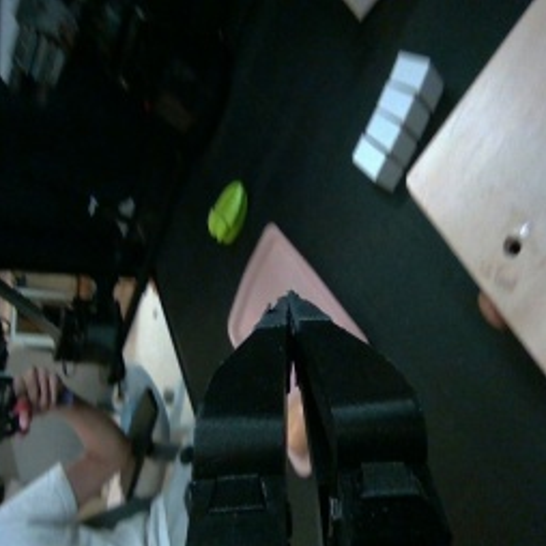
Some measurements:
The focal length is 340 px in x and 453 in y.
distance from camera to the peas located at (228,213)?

51.6 centimetres.

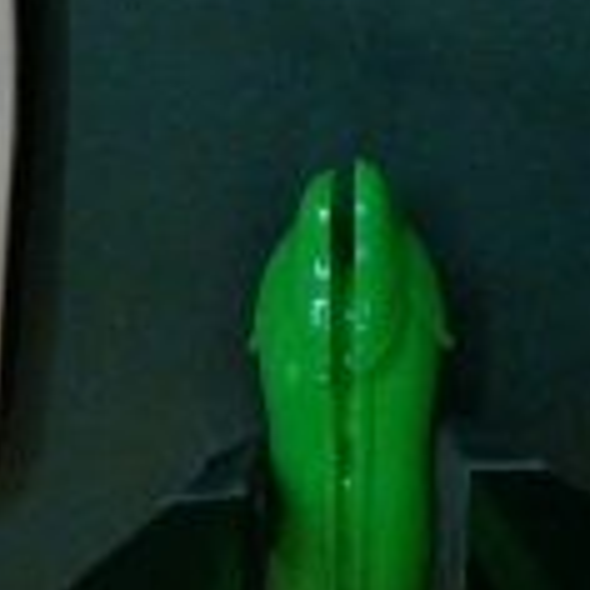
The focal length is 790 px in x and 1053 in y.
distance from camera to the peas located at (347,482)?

12.5 centimetres.

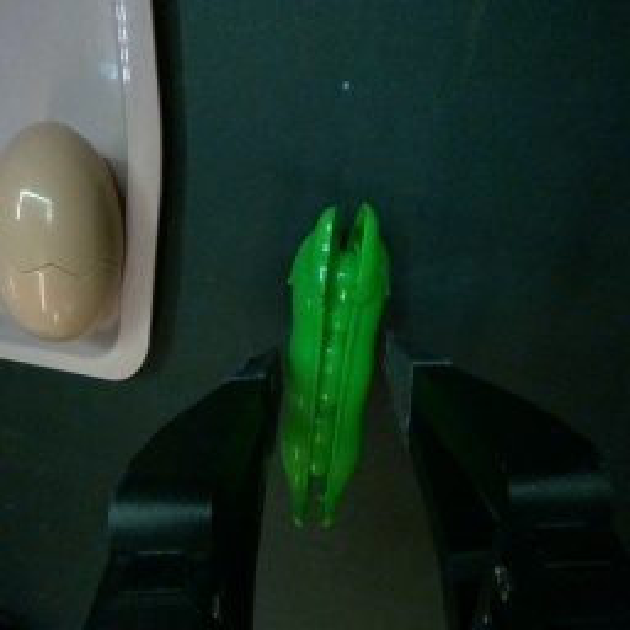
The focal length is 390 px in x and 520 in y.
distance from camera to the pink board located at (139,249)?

16.5 centimetres.

